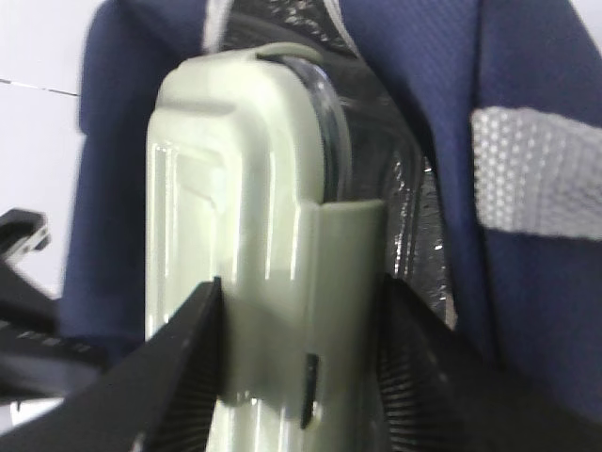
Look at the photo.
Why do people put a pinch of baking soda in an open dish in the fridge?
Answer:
It helps absorb and neutralise food odours.
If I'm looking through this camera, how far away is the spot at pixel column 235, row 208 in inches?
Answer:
4 inches
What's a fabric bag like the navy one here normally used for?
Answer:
It is normally used for carrying and storing personal items.
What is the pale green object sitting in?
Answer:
It is inside a navy blue fabric bag with a dark lining.
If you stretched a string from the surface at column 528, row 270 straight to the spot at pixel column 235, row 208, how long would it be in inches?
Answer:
2 inches
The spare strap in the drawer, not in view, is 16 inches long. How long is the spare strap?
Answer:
16 inches
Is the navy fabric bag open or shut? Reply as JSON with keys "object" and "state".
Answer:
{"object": "navy fabric bag", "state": "open"}
